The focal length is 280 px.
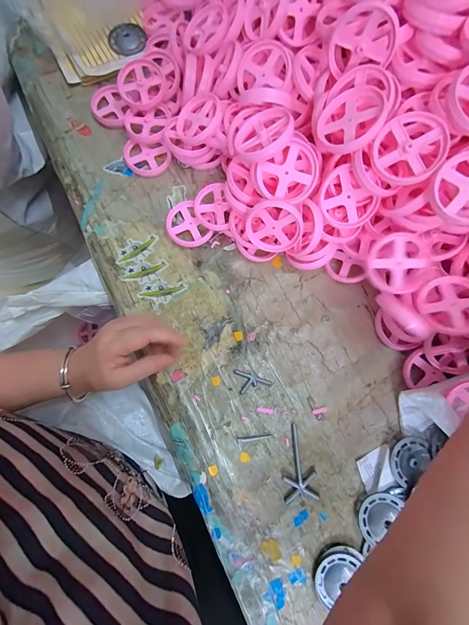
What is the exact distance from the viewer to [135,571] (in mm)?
197

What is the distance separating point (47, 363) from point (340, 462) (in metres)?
0.353

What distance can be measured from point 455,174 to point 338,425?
0.947ft

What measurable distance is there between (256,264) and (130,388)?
0.795 ft

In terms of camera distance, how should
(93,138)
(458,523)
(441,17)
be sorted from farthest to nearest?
1. (93,138)
2. (441,17)
3. (458,523)

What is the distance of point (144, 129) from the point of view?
39.5cm

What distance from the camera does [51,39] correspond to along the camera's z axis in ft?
1.347

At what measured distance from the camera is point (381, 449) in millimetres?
336

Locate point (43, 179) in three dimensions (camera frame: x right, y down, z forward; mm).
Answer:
(-373, -259, 544)

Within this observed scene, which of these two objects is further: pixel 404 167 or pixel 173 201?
pixel 173 201

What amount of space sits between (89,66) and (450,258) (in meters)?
0.575

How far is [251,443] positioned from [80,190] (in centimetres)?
40.4

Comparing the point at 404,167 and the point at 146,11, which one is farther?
the point at 146,11

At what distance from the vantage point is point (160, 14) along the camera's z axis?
0.442 meters

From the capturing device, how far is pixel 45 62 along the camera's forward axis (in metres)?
0.429

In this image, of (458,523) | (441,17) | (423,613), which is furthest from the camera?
(441,17)

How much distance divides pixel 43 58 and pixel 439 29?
53.4 cm

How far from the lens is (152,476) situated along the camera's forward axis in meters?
0.353

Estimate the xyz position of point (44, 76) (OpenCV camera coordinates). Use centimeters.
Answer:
(-28.8, -35.7, 42.3)

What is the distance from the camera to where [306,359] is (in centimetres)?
35.4

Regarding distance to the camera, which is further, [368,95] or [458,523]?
[368,95]

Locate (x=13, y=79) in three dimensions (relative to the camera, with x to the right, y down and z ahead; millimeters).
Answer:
(-356, -375, 449)

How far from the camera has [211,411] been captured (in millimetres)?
337
